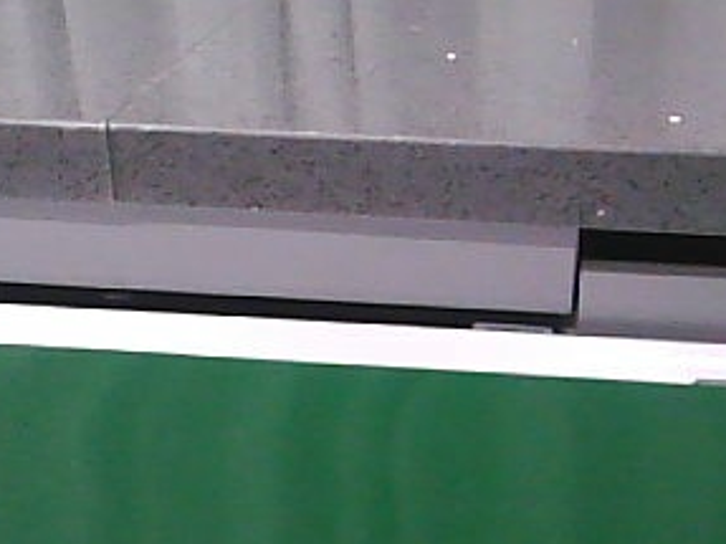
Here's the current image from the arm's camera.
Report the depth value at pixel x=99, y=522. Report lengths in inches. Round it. Depth: 13 inches.
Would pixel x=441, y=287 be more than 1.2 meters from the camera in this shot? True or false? False.
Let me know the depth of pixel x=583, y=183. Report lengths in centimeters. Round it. Roughly 56 centimeters from the viewpoint.
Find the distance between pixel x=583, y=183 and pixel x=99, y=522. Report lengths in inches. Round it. About 12 inches apart.
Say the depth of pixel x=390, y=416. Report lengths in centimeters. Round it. It's roughly 38 centimeters from the lens.
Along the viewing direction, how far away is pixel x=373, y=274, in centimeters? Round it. It's roughly 60 centimeters from the lens.
